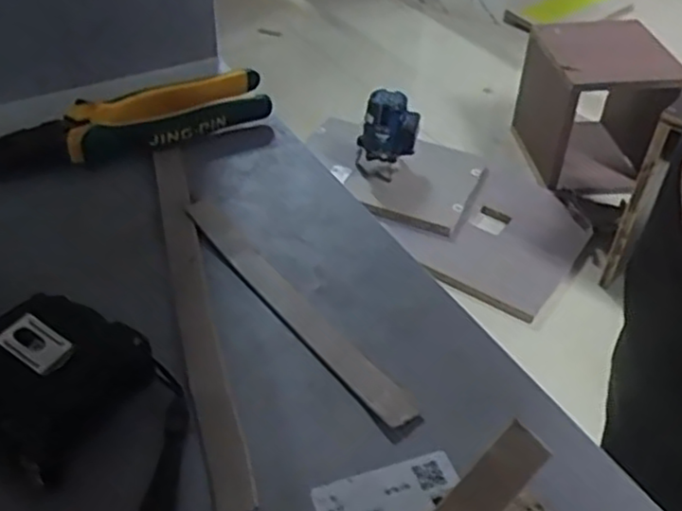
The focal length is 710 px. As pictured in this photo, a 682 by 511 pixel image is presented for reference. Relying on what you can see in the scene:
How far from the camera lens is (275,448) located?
0.29 m

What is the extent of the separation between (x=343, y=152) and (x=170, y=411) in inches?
49.22

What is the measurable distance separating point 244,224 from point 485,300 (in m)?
0.90

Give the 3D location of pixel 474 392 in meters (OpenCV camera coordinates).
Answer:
(0.060, 0.062, 0.323)

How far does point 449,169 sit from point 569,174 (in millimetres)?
258

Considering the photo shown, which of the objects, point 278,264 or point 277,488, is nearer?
point 277,488

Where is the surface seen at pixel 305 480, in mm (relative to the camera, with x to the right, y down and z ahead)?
(-14, 91, 287)

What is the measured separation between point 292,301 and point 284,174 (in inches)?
4.48

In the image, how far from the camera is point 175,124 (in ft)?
1.46

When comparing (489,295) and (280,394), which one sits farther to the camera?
(489,295)

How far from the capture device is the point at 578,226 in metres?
1.39

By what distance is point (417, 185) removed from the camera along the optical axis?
1456 mm

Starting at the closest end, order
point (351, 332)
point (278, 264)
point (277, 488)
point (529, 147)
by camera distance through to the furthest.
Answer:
point (277, 488)
point (351, 332)
point (278, 264)
point (529, 147)

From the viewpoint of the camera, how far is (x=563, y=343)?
1185 mm

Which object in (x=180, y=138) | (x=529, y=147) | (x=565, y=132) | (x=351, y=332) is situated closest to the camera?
(x=351, y=332)

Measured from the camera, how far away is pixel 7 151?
0.42 m

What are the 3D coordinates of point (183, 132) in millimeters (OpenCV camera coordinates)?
(-100, -78, 449)

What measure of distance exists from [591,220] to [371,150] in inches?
17.52

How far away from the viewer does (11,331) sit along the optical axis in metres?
0.29

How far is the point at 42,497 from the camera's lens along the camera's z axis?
272 millimetres

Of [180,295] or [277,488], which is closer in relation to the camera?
[277,488]

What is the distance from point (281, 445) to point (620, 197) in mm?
1325

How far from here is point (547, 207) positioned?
1.44 meters
